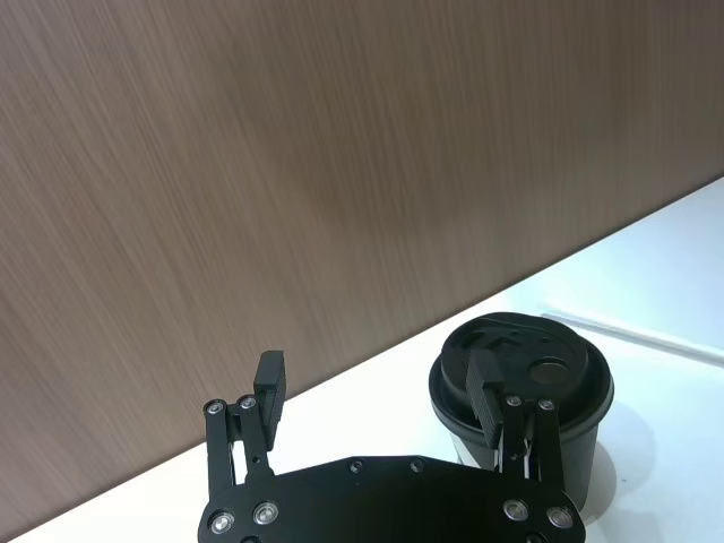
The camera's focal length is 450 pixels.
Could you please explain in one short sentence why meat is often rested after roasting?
Resting helps the meat keep its juices when it is cut.
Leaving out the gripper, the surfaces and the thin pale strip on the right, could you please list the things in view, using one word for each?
Cup
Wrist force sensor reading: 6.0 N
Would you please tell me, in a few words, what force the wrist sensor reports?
6.0 N
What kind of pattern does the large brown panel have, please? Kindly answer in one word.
Woodgrain
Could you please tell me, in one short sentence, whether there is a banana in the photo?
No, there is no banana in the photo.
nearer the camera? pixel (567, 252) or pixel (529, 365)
Pixel (529, 365).
